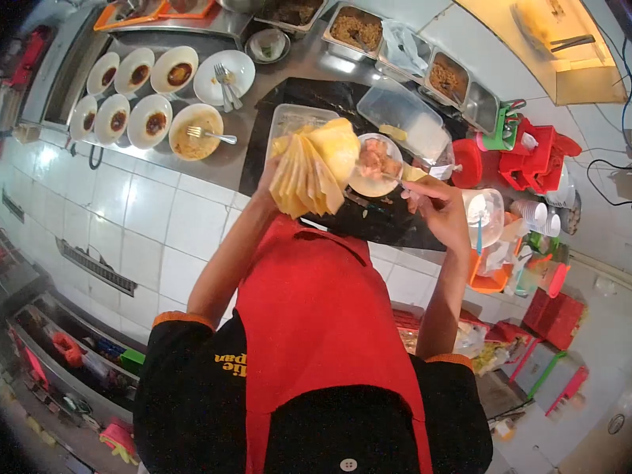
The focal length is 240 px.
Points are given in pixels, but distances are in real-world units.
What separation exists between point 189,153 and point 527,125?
3.529ft

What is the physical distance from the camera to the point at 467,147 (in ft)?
2.22

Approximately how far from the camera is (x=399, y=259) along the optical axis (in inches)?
62.97

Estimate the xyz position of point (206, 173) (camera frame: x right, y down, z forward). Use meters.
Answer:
(-0.316, -0.181, 0.632)

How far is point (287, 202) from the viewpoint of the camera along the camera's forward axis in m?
0.36

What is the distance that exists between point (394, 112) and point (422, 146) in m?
0.13

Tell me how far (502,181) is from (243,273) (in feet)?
3.20

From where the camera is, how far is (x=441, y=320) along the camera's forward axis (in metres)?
0.41

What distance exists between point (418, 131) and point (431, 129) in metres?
0.05

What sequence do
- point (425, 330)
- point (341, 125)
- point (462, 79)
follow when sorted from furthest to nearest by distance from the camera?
point (462, 79), point (425, 330), point (341, 125)

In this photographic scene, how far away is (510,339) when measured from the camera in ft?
6.45

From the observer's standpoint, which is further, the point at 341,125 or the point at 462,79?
the point at 462,79

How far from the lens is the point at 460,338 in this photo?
1.60 m

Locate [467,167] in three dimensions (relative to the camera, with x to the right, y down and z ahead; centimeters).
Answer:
(51.0, -24.1, 69.0)

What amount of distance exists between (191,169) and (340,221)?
18.33 inches

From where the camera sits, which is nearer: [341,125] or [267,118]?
[341,125]

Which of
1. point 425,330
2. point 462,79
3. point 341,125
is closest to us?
point 341,125

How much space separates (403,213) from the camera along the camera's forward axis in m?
0.71

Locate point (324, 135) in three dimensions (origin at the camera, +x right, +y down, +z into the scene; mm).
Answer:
(12, -157, 356)

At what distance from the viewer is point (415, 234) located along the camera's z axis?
2.456 ft

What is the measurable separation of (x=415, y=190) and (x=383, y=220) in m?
0.34

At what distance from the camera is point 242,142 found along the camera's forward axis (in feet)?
2.01
